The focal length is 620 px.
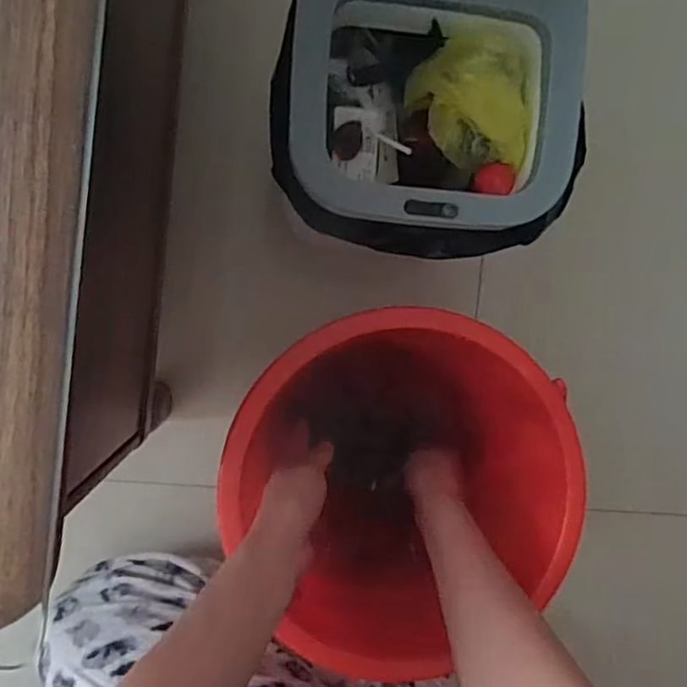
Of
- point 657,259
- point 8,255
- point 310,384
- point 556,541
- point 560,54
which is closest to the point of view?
point 8,255

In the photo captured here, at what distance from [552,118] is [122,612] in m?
0.565

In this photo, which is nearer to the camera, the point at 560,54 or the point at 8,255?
the point at 8,255

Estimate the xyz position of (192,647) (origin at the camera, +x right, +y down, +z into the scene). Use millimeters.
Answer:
(-88, 177, 359)

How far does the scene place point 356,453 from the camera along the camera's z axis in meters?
0.621

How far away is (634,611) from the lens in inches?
46.61

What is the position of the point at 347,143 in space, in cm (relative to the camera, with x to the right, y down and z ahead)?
(0.3, -15.9, 49.2)

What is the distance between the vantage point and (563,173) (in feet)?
1.533

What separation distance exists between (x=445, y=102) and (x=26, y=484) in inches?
15.75

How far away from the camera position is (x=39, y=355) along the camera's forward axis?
251 mm

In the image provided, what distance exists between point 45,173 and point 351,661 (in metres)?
0.507

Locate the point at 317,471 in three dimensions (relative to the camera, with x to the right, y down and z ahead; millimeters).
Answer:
(-20, 101, 489)

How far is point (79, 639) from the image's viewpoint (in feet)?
1.849

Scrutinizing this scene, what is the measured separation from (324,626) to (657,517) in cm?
79.3

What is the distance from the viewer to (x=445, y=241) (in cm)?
49.2

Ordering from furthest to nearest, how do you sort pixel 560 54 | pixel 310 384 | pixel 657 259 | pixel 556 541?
pixel 657 259 → pixel 310 384 → pixel 556 541 → pixel 560 54

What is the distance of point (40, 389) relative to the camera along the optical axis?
252 mm

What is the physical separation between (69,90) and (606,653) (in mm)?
1337

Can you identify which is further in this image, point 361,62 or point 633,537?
point 633,537

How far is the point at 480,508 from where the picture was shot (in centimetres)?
60.4

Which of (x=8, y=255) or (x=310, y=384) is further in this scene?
(x=310, y=384)

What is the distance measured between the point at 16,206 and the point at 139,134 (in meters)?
0.272

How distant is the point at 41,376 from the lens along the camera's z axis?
25.2 cm
